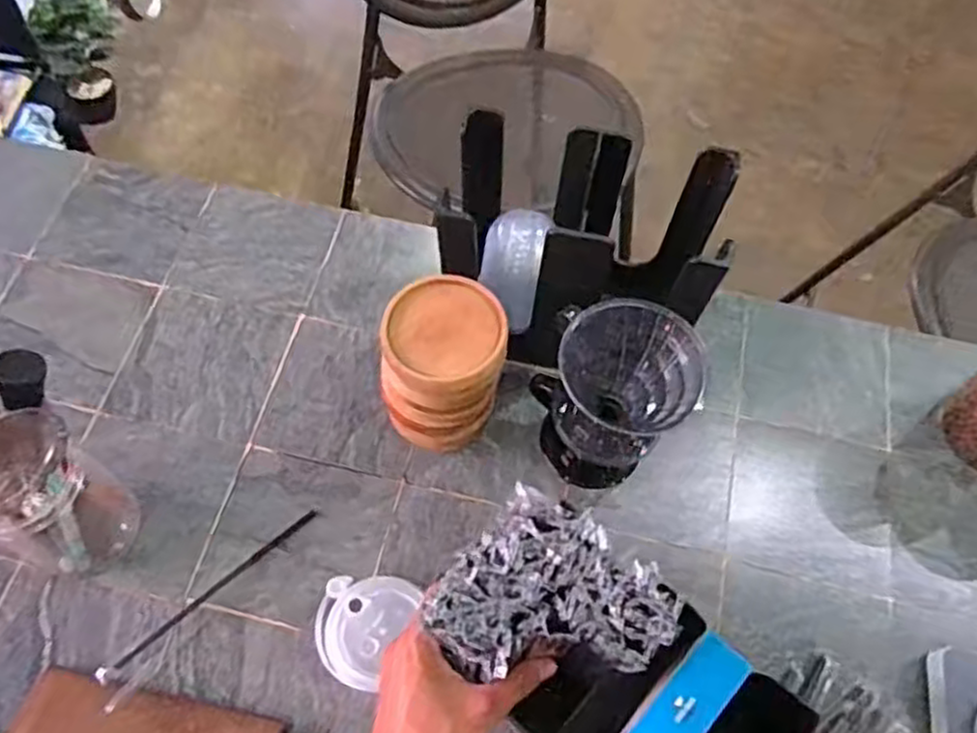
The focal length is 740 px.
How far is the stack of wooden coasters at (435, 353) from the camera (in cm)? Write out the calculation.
Endpoints: (443, 274), (443, 451)
Real span ≈ 15.2 cm
Apparent span = 451 - 274 = 177 px
Distance from the camera = focal length * real span / apparent span = 740 * 15.2 / 177 = 63.5 cm
